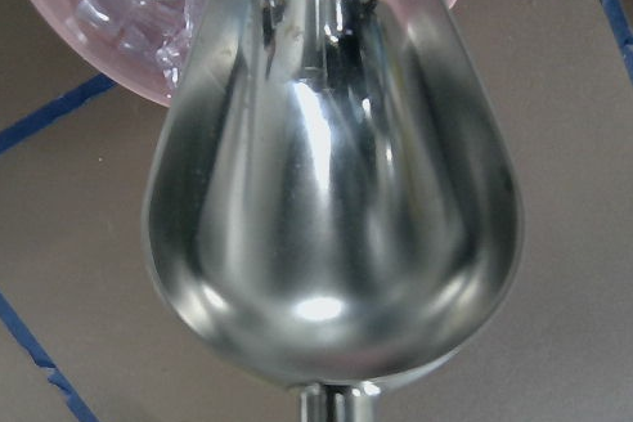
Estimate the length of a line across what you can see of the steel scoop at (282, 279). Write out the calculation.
Actual size ≈ 8.2 cm
Edge pixels: (157, 285), (512, 269)
Size in the image = √((512 − 157)² + (285 − 269)²) = 355 px
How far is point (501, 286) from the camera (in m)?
0.138
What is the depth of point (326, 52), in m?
0.126
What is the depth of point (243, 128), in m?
0.128
